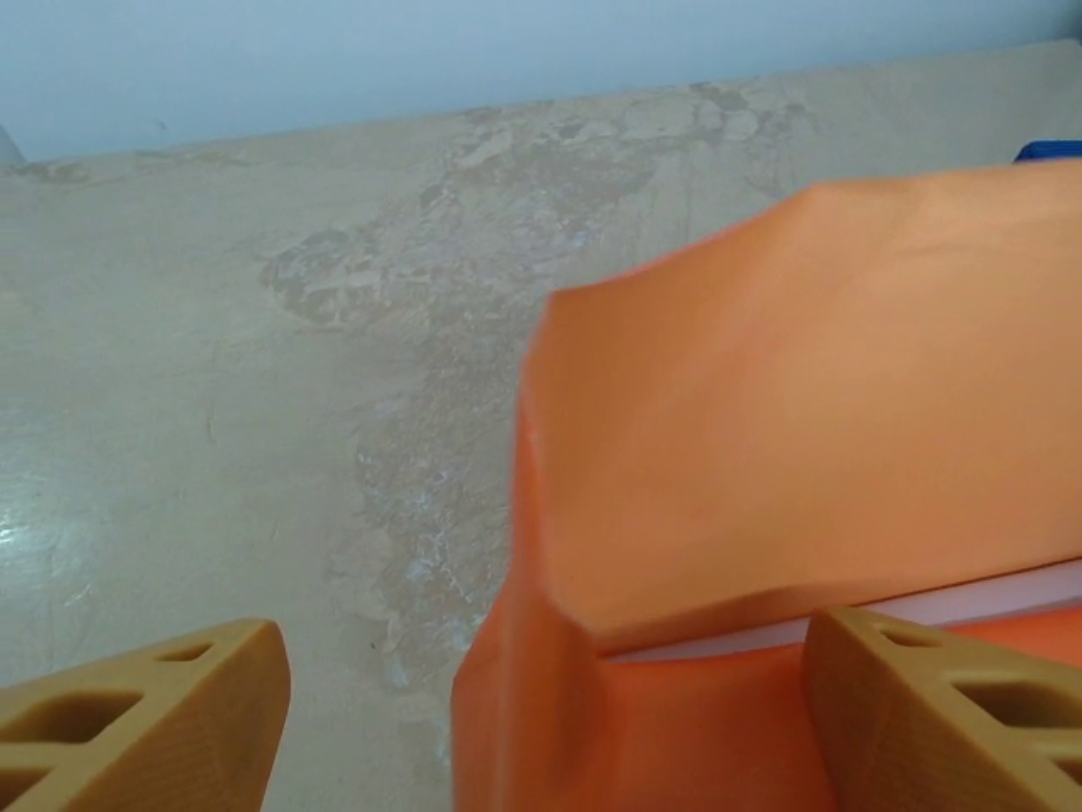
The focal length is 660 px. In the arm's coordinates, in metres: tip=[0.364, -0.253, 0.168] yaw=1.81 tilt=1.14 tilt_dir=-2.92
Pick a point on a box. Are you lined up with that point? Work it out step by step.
Box: pixel (677, 729)
Spot straight below the gripper: (519, 805)
Error right in the image ≈ 0.019 m
Error up in the image ≈ -0.011 m, after correcting for the viewing angle (in raw pixels, the point is above the landing spot)
Image right, in the arm's axes = (cos(yaw), sin(yaw)) = (cos(1.81), sin(1.81)) = (-0.237, 0.972)
Image up, in the arm's axes = (-sin(yaw), cos(yaw)) = (-0.972, -0.237)
Move = error right * image right + error up * image up = 0.019 * (-0.237, 0.972) + (-0.011) * (-0.972, -0.237) = (0.006, 0.021) m
New position = tip + move = (0.364, -0.253) + (0.006, 0.021) = (0.370, -0.232) m
Distance to move = sqrt(0.006^2 + 0.021^2) = 0.022 m
Lined up (within 0.02 m)? 0.022 >= 0.02, so no
